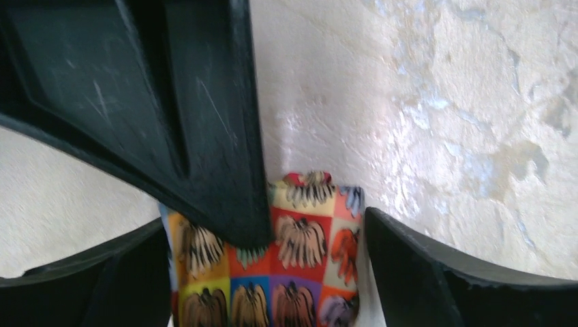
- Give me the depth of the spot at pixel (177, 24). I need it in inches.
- 2.4 in or so.
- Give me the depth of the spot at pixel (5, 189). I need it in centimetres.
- Estimated at 15.6 cm.
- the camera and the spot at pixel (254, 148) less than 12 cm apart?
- yes
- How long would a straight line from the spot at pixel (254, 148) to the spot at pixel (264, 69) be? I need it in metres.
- I get 0.098 m.
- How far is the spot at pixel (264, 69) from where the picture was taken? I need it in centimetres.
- Estimated at 16.3 cm.
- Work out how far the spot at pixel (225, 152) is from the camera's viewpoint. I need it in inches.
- Around 3.2 in.
